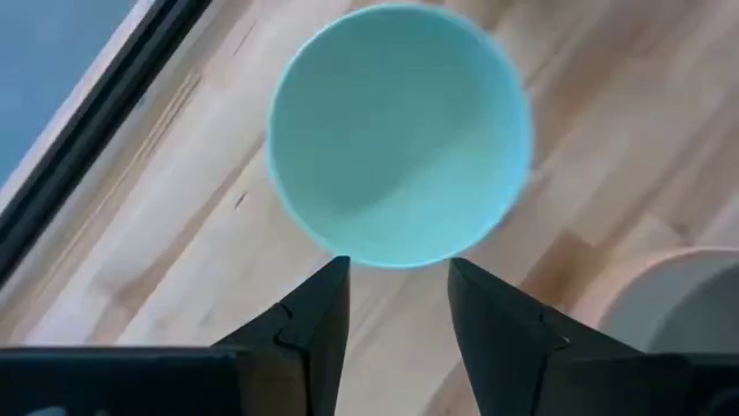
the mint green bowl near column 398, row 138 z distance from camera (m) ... 0.29
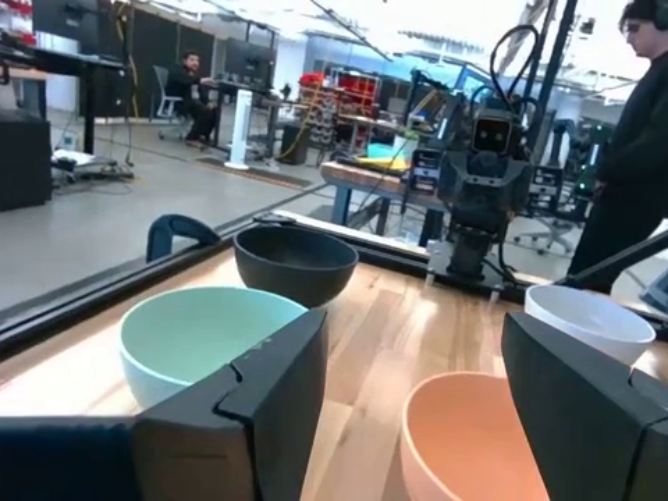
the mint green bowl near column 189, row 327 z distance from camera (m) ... 0.38
